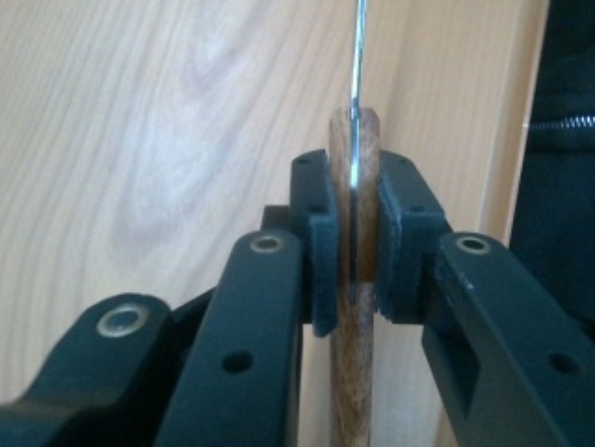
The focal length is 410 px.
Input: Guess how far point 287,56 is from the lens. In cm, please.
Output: The camera is 17.9 centimetres from point 287,56.
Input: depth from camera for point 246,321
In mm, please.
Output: 62 millimetres or so.
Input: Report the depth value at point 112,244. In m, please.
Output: Somewhere near 0.162 metres.
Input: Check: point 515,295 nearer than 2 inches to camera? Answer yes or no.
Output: no
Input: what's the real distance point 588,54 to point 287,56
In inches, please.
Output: Roughly 5.3 inches in a straight line.
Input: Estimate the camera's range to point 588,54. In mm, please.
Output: I'd estimate 172 millimetres.
